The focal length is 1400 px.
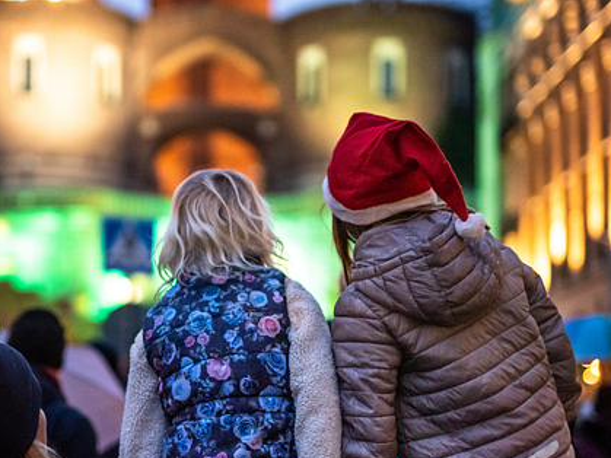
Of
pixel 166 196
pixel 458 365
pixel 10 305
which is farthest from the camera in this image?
pixel 166 196

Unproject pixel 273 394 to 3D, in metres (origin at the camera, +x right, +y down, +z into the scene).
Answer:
(-0.10, 0.50, 4.27)

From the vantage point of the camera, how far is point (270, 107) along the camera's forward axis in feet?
208

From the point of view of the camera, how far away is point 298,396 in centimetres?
424

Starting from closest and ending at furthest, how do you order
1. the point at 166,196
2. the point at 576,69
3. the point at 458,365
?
the point at 458,365 → the point at 576,69 → the point at 166,196

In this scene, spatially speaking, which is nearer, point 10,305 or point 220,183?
point 220,183

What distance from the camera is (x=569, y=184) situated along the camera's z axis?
36.0 m

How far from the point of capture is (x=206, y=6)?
62.7m

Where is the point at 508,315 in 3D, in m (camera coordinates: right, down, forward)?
(0.63, 0.27, 4.40)

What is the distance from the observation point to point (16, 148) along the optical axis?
194ft

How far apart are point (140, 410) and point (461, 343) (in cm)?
104

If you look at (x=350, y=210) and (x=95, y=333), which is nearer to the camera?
(x=350, y=210)

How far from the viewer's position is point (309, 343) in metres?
4.31

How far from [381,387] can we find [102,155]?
187 ft

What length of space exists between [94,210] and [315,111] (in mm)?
13317

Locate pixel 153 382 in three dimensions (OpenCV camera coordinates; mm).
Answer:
(-489, 497, 4496)

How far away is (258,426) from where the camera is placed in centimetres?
420

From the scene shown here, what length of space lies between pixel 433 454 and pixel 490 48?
49212 millimetres

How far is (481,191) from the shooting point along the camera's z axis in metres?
55.9

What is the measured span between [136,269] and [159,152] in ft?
160

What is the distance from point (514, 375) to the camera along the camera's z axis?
14.2ft

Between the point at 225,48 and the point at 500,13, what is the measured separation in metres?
16.6

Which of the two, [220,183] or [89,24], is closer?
[220,183]
